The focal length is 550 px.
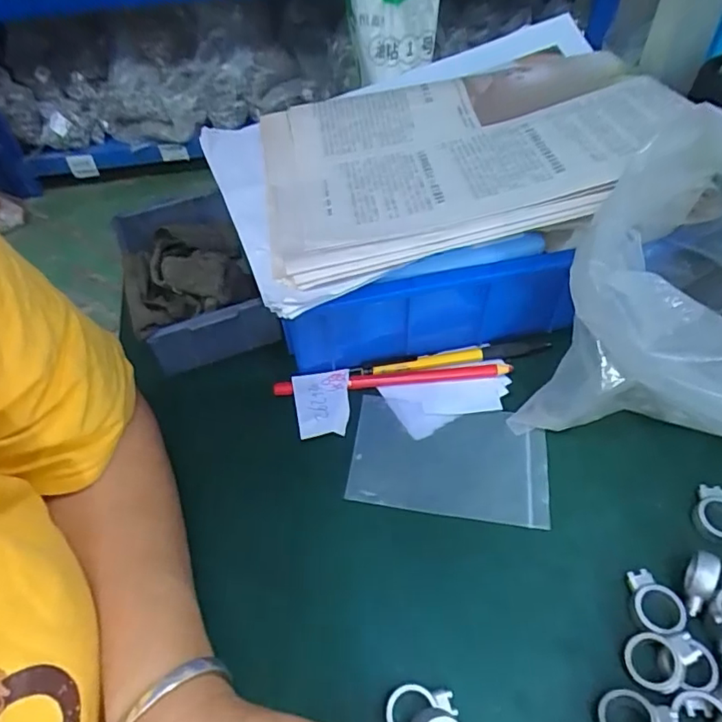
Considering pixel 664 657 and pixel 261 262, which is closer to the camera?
pixel 664 657

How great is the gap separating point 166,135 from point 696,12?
2.35 m

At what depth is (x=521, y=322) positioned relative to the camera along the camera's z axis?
0.40 metres

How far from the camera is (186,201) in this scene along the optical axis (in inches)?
19.28

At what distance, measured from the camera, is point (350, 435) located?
0.37 meters

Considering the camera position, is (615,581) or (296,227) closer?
(615,581)

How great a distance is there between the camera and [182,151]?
229.5 centimetres

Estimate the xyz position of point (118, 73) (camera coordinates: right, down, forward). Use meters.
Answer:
(-1.017, -1.203, 2.302)

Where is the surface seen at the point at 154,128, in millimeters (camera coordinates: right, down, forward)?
(-870, -980, 2319)

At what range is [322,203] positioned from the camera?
1.201 ft

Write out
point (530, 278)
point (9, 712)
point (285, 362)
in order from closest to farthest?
point (9, 712) → point (530, 278) → point (285, 362)

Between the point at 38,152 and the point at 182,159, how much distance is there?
0.53 meters

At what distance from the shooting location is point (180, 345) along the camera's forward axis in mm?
386

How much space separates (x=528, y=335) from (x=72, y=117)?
2.36 meters

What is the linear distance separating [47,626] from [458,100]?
0.41 m

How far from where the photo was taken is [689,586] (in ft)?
0.94

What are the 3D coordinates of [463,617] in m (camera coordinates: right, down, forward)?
(0.057, 0.142, 0.305)

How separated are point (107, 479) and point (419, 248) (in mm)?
209

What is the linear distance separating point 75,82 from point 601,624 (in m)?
2.65

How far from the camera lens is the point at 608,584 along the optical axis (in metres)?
0.30

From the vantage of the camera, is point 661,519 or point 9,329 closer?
point 9,329

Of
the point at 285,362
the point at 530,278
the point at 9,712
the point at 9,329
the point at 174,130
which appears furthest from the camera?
the point at 174,130

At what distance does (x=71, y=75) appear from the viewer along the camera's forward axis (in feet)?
7.29
